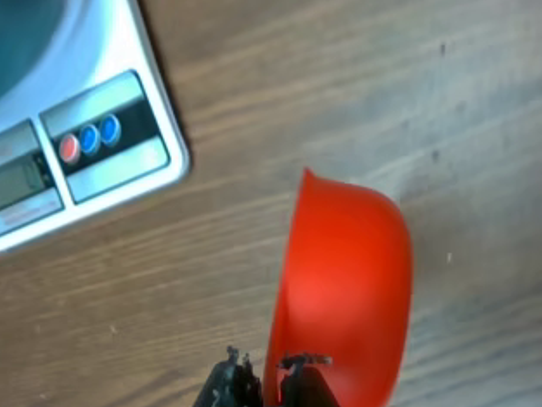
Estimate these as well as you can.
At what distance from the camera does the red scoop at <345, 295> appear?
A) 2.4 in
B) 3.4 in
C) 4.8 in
C
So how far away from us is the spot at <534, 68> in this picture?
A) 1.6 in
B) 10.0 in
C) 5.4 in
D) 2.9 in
B
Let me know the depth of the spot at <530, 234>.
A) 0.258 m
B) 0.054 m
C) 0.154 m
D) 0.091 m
A
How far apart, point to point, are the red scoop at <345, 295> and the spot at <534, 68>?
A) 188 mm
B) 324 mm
A
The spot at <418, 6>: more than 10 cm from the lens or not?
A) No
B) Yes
B
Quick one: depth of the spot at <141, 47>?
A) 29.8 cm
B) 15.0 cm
A
